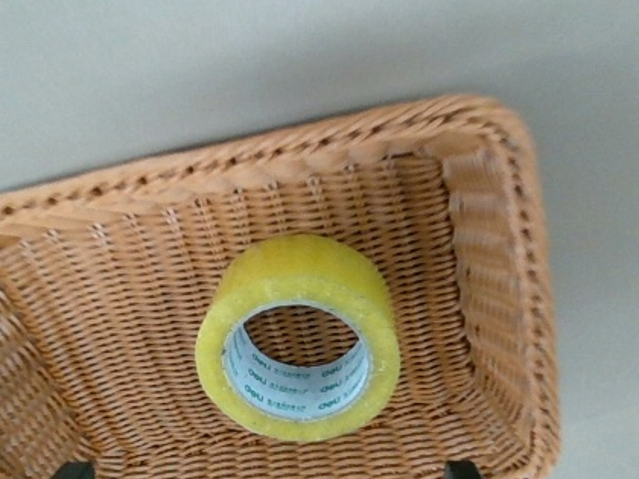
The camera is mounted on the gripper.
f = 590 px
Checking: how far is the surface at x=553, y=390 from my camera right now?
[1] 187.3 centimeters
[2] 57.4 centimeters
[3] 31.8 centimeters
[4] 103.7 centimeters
3
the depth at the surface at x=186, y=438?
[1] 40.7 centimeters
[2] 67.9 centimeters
1
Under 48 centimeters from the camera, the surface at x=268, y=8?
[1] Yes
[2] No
1
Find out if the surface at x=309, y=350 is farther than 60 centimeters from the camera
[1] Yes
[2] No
2
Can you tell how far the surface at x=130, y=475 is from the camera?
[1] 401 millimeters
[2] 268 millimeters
1
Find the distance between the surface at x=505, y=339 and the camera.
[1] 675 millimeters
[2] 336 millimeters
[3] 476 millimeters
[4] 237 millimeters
2
